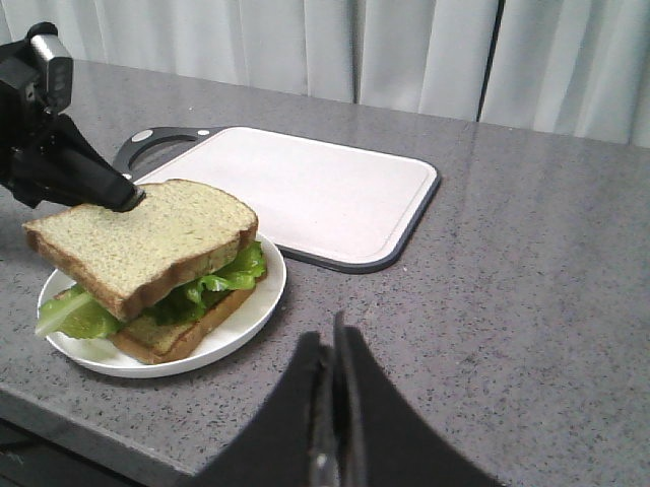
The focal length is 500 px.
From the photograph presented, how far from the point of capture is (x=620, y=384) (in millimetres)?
340

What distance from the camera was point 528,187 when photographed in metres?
0.581

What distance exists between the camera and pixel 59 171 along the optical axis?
0.363m

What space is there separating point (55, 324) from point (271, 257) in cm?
17.1

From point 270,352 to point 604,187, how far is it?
1.478 ft

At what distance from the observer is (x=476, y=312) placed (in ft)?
1.305

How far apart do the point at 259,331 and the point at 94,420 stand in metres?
0.121

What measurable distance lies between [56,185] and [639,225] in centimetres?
53.7

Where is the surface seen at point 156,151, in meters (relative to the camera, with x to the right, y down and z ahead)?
(-0.209, -0.101, 0.635)

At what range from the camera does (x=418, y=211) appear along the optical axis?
0.516 metres

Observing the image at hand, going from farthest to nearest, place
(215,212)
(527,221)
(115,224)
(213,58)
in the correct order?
(213,58) → (527,221) → (215,212) → (115,224)

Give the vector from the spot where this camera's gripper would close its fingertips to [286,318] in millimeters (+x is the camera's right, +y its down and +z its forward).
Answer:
(-30, 35, 272)

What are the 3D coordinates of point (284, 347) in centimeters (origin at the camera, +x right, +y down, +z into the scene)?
(-2.7, 8.4, 36.3)

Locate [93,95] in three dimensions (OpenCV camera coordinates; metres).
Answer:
(-0.373, -0.222, 0.824)

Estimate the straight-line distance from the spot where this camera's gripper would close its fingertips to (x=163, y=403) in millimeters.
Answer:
244

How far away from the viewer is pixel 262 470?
0.064 meters

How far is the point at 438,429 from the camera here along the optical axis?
30.9cm

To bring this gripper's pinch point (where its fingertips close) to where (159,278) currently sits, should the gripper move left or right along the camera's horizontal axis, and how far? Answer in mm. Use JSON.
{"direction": "left", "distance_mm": 107}

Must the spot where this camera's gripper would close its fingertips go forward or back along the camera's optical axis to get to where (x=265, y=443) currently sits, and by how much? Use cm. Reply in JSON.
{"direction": "back", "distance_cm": 4.6}

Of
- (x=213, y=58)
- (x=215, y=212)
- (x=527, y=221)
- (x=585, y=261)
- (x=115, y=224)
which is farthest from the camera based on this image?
(x=213, y=58)

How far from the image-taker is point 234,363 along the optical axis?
0.350 meters

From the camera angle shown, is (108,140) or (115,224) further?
(108,140)

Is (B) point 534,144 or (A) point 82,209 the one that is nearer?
(A) point 82,209

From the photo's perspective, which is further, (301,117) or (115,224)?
(301,117)

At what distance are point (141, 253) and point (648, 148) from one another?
26.42 inches

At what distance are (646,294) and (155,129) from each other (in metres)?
0.570

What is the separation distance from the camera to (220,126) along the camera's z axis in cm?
72.3
